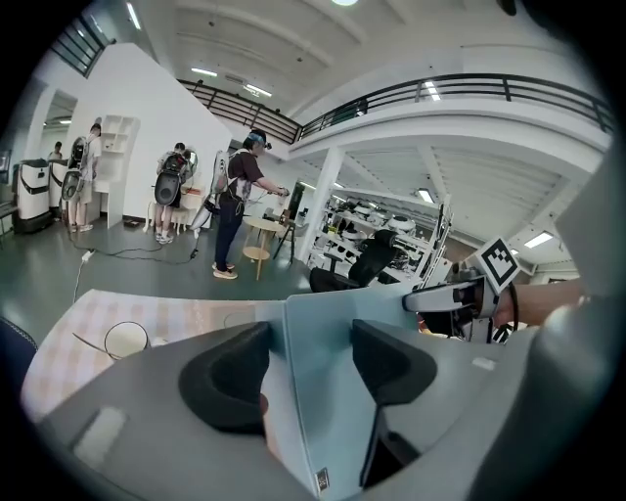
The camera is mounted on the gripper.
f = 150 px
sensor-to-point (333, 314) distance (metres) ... 0.09
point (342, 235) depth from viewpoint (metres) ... 2.22
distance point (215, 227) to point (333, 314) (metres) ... 3.45
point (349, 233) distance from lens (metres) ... 2.17
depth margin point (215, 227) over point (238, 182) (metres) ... 1.56
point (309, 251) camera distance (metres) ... 2.75
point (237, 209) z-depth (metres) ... 1.32
